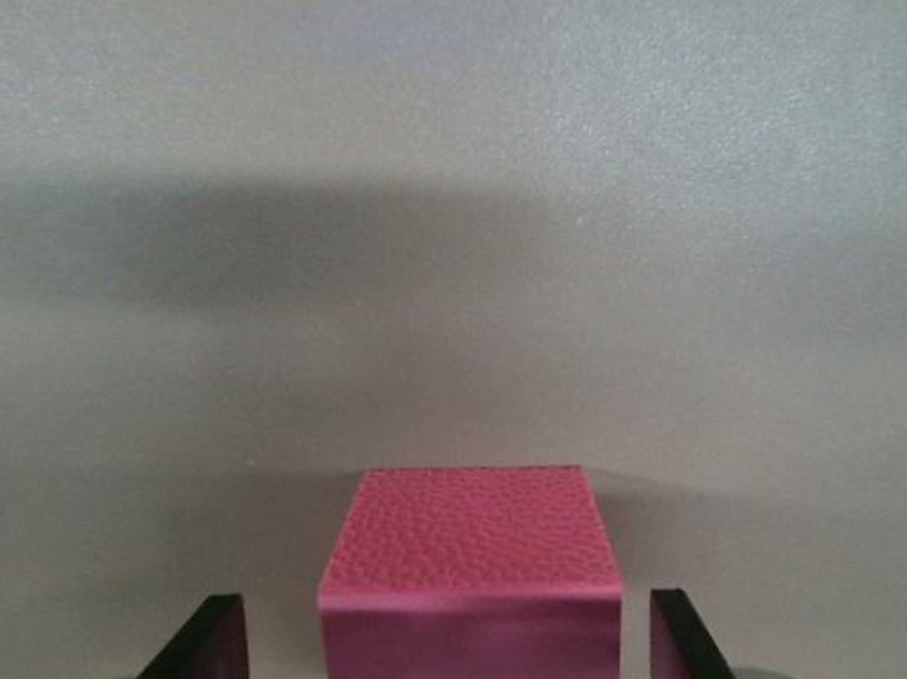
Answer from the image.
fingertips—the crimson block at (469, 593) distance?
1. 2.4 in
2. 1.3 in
2.
